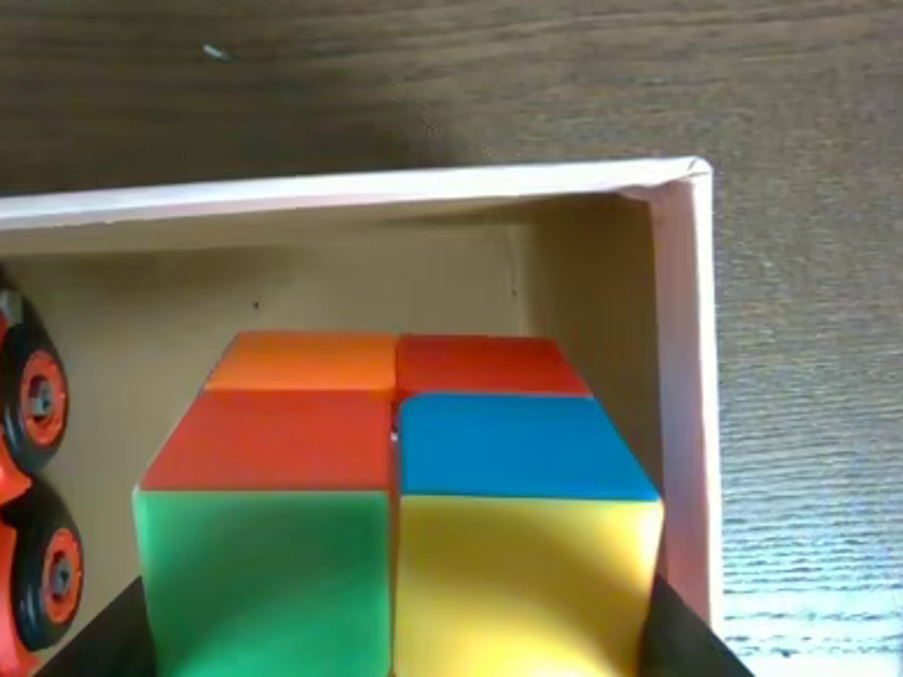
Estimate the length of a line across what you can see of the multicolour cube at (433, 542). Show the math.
Actual span: about 5.2 cm
Endpoints: (140, 542), (657, 542)
Span in the image = 657 - 140 = 517 px
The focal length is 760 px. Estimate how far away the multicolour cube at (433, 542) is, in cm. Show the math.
Depth = focal length * actual span / span in the image = 760 * 5.2 / 517 = 7.6 cm
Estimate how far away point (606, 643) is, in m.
0.074
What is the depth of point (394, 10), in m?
0.191
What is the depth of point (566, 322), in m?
0.196
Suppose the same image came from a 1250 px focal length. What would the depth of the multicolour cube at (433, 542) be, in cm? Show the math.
Depth = focal length * actual span / span in the image = 1250 * 5.2 / 517 = 12.6 cm
